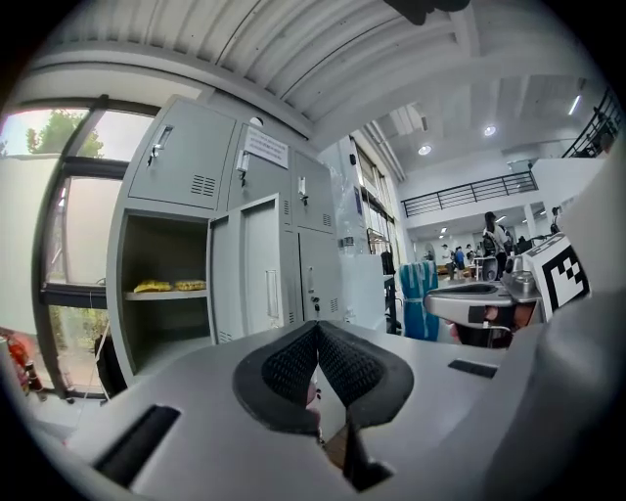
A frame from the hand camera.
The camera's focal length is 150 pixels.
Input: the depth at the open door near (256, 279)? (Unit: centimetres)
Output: roughly 28.8 cm
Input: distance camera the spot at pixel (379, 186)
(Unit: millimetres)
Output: roughly 4505 mm
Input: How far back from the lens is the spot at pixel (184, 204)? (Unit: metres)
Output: roughly 0.319 m
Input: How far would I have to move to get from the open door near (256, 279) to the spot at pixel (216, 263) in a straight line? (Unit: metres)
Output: roughly 0.175 m
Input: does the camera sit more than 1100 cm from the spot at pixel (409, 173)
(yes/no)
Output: no
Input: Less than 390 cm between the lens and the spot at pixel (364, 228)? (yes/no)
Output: yes
